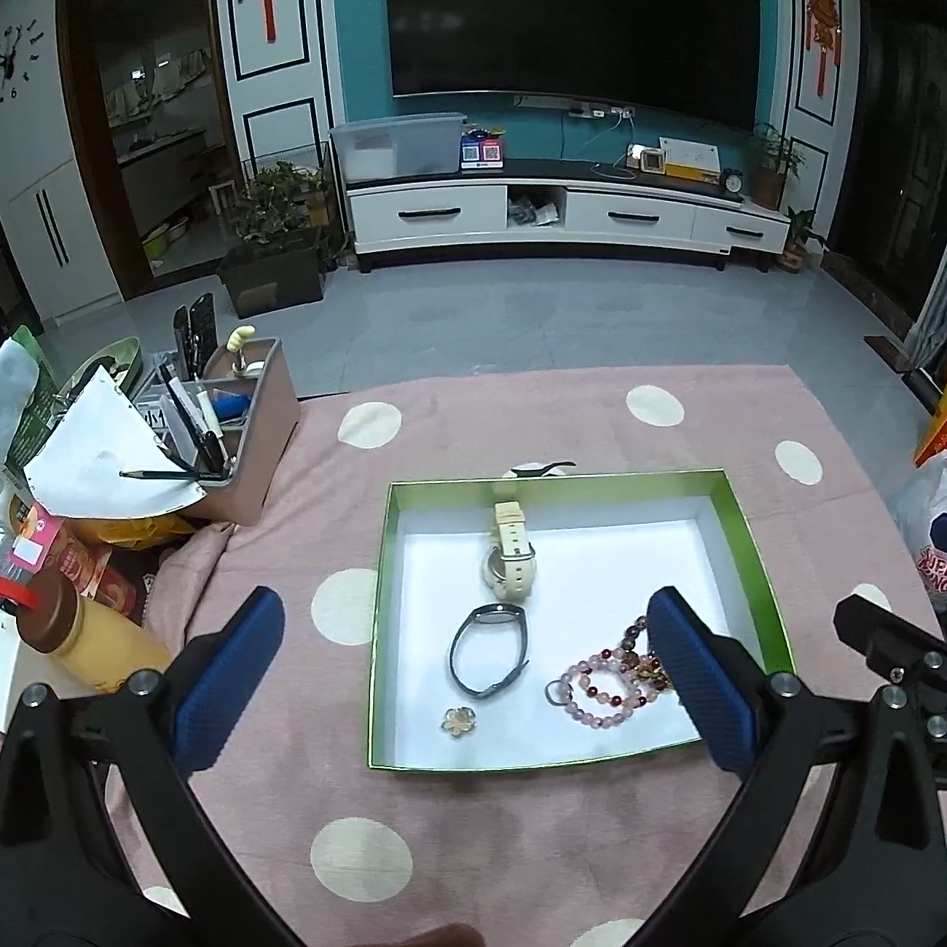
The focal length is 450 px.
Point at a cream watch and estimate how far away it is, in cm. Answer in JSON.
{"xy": [509, 567], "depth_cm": 30.3}
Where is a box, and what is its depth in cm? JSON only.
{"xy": [610, 537], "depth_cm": 37.5}
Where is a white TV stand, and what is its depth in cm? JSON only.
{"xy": [607, 208], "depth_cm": 153.9}
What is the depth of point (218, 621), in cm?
33.0
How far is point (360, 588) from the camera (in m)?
0.355
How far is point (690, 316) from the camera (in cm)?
147.3
